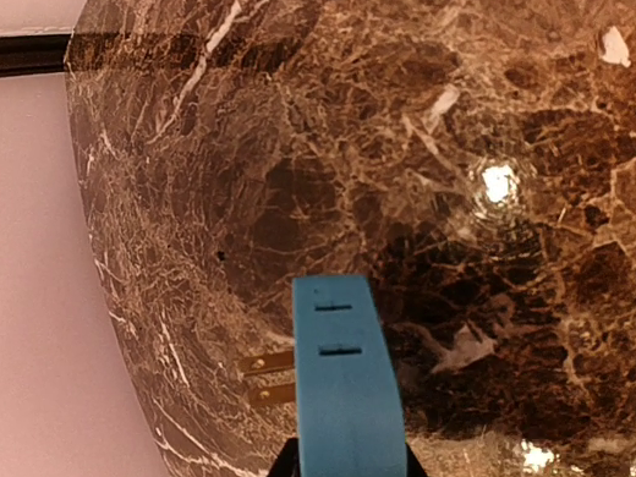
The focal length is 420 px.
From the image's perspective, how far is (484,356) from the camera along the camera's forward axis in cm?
8.8

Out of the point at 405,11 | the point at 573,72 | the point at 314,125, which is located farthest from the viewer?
the point at 314,125

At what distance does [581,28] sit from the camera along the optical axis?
58mm

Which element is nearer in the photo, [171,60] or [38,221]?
[171,60]

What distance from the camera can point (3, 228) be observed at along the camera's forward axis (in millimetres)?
296

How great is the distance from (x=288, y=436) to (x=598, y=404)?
0.120 m

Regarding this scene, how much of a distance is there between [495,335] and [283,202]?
0.072m

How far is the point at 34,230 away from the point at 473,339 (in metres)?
0.361

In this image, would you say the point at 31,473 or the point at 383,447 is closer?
the point at 383,447

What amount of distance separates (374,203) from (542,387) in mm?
58

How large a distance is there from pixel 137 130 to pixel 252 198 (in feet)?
0.334

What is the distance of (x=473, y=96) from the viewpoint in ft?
0.253

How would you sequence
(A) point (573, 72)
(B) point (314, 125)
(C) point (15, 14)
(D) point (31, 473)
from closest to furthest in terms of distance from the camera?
(A) point (573, 72)
(B) point (314, 125)
(C) point (15, 14)
(D) point (31, 473)

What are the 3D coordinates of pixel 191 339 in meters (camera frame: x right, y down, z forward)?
(-0.063, 0.050, 0.199)

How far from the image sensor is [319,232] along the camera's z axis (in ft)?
0.383

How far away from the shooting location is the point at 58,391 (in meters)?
0.309

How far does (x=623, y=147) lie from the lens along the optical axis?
0.059 m

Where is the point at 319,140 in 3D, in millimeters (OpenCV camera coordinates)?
(0, -26, 110)

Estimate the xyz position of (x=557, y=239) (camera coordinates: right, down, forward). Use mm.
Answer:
(46, 0, 71)

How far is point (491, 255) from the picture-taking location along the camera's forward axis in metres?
0.082

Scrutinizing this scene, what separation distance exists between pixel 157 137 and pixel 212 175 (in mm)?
51

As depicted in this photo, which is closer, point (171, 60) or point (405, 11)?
point (405, 11)

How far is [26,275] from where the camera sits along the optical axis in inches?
11.92
